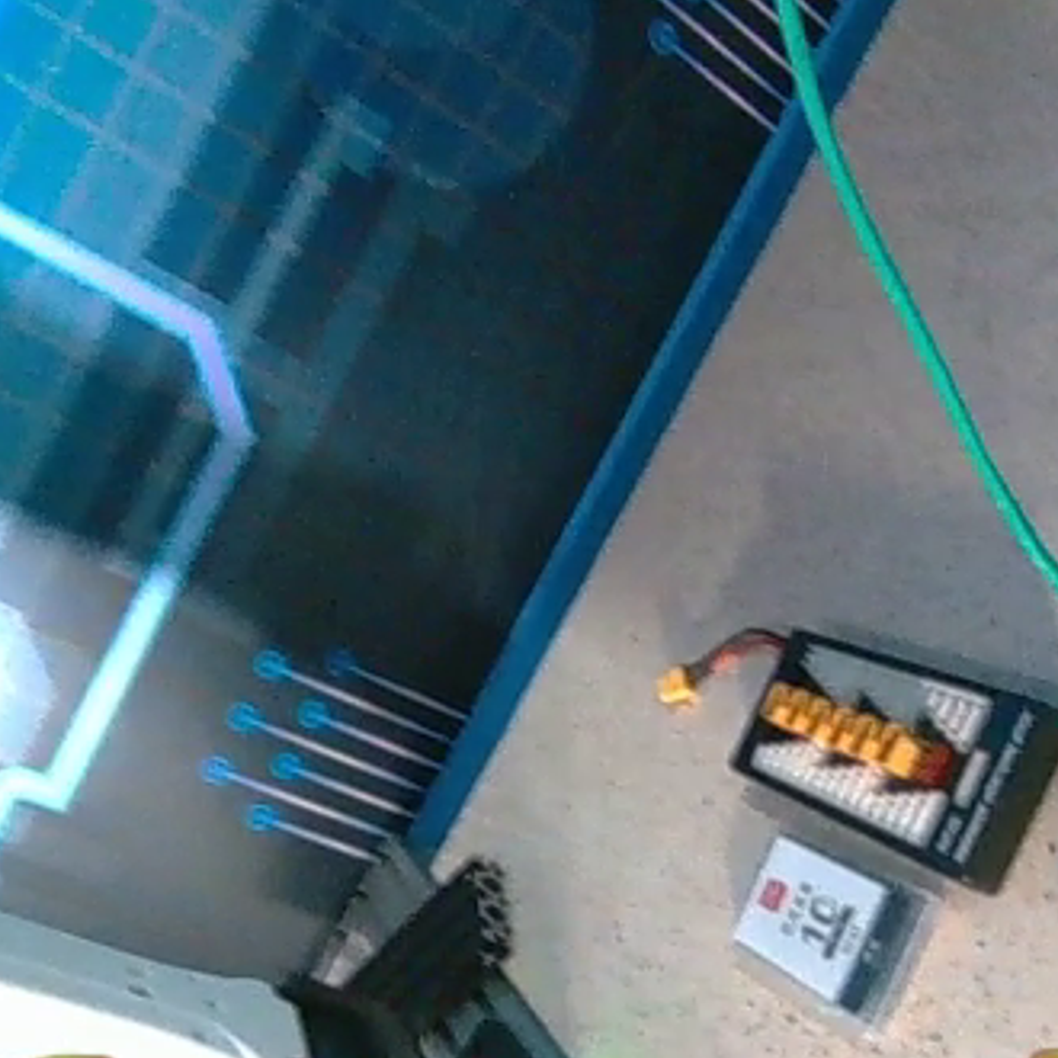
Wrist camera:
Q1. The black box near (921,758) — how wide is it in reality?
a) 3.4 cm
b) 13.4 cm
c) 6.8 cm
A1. c)

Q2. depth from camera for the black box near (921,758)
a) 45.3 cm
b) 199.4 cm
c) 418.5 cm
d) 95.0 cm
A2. a)

